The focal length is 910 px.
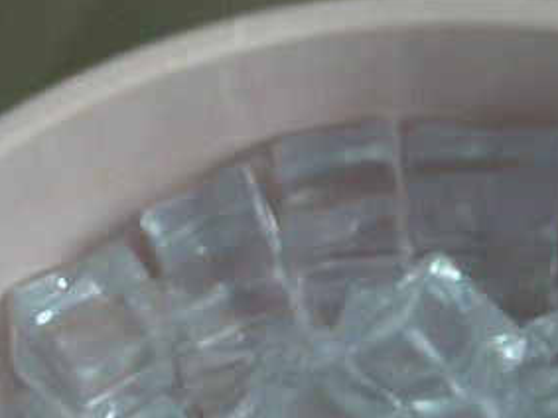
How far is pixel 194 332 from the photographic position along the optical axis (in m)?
0.15

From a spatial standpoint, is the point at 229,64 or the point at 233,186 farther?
the point at 233,186

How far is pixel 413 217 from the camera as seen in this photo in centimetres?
14.5

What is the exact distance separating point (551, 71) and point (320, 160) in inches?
1.50

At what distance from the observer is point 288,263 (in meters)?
0.15

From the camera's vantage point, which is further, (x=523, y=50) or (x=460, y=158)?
(x=460, y=158)

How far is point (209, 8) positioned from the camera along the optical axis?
198mm

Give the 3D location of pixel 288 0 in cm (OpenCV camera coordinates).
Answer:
(0.2, -4.4, 19.7)

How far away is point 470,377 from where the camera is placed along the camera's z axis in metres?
0.14

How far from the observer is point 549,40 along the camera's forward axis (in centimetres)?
11.1

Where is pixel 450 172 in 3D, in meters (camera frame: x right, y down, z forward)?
(0.027, -0.006, 0.142)

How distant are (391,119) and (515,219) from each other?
26 mm

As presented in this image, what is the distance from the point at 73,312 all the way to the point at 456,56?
7.3 centimetres

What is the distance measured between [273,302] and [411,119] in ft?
0.12

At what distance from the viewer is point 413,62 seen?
0.388 feet

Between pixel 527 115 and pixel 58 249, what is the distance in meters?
0.07

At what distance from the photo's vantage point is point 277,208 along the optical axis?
0.14m

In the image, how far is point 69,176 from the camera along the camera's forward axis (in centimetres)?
12.6

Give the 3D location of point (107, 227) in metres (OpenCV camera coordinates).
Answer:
(-0.027, 0.003, 0.144)

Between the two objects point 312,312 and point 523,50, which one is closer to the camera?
point 523,50

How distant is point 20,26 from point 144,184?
0.266ft
